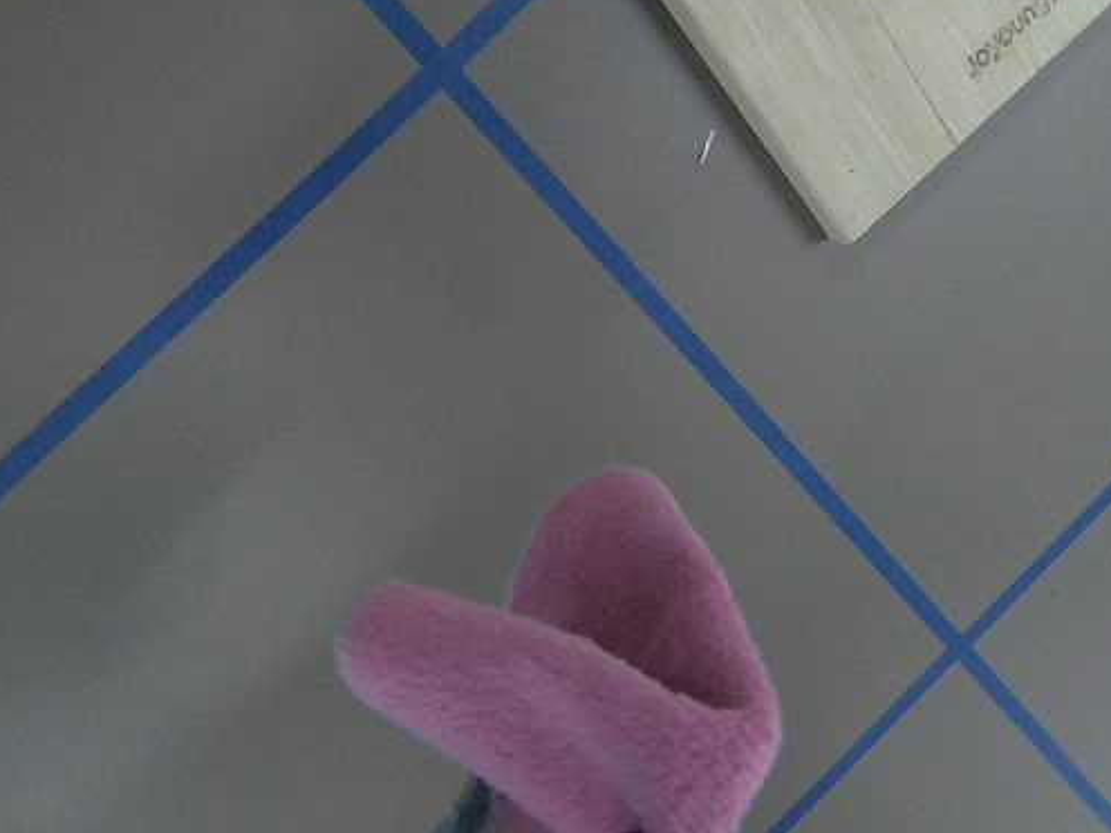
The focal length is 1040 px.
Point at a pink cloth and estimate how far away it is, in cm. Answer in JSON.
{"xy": [610, 702], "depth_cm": 14.5}
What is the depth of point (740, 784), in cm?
14.0
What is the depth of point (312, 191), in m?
0.379
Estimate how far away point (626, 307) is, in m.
0.431
